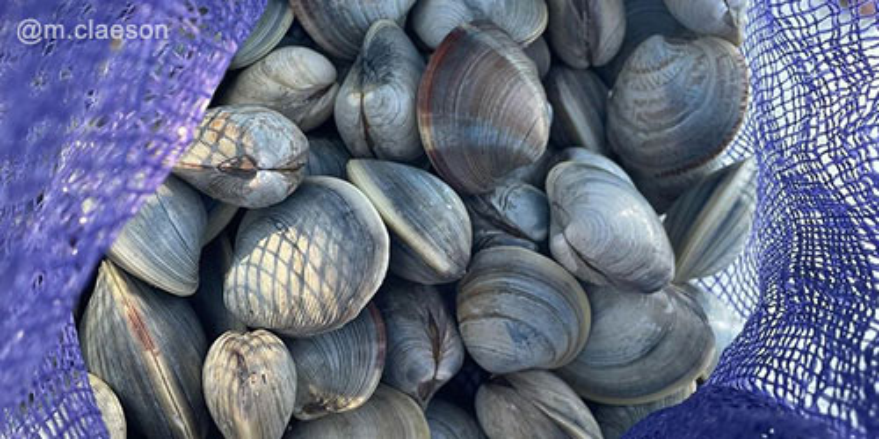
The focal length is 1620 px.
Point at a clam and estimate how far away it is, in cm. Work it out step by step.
Location: (679, 118)
Endpoints: (644, 194), (707, 37)
Span in the image = √((707 − 644)² + (194 − 37)²) = 169 px
Physical span ≈ 7.4 cm
Depth = focal length × physical span / span in the image = 1620 × 7.4 / 169 = 70.9 cm
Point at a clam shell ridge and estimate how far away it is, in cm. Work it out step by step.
Location: (480, 107)
Endpoints: (480, 21), (482, 192)
Span in the image = √((482 − 480)² + (192 − 21)²) = 171 px
Physical span ≈ 7.0 cm
Depth = focal length × physical span / span in the image = 1620 × 7.0 / 171 = 66.3 cm
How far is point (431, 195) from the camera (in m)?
0.655
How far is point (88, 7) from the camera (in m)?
0.576
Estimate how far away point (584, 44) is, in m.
0.716
